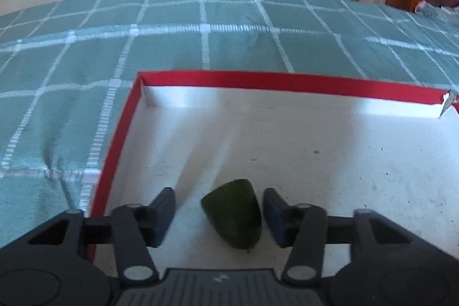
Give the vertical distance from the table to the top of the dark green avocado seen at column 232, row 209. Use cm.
3.0
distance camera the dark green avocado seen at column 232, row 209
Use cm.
14.1
